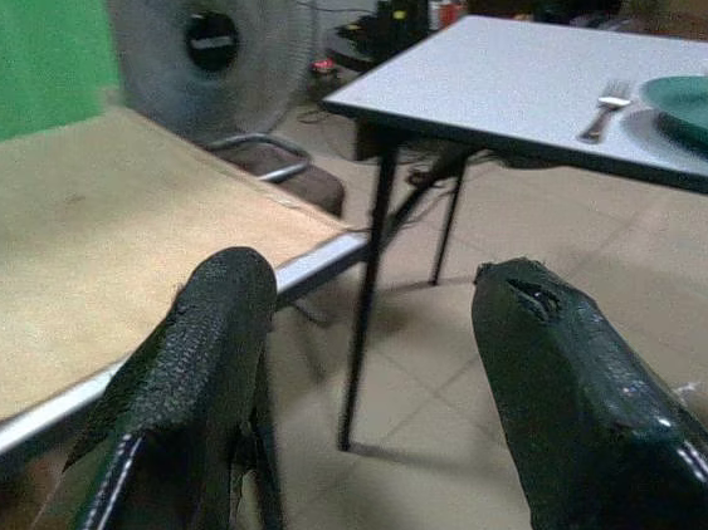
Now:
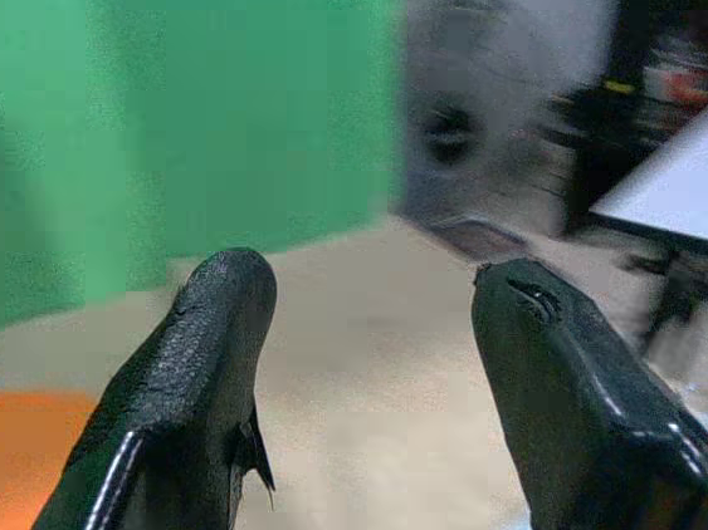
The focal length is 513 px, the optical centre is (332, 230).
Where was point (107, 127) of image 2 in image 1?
out of view
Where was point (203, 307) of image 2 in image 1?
on the gripper
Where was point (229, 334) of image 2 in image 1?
on the gripper
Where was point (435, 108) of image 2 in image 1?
[190, 9]
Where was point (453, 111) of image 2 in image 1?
[211, 13]
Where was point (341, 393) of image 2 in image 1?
[18, 271]
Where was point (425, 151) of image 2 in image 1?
[184, 56]
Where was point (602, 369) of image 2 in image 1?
on the gripper
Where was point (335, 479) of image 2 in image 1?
out of view
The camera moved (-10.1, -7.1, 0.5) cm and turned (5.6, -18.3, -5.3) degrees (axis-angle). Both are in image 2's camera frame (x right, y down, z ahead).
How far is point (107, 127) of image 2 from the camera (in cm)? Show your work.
In image 1: out of view, so can't triangulate
Estimated depth ≈ 41.1 cm
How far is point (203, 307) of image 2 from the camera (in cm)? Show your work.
In image 1: it moves with the camera, so can't triangulate
Estimated depth ≈ 7.4 cm
